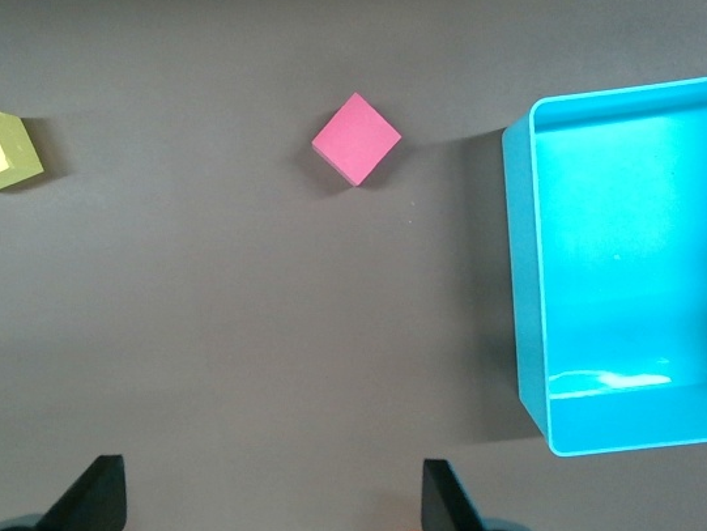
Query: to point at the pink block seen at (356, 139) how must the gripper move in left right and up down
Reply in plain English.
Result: Needs 55 millimeters to the right and 159 millimeters up to point at the pink block seen at (356, 139).
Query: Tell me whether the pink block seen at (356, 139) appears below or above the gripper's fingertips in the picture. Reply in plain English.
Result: The pink block seen at (356, 139) appears above the gripper's fingertips in the picture.
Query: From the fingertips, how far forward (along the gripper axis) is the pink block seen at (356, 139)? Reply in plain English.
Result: Still 325 millimeters.
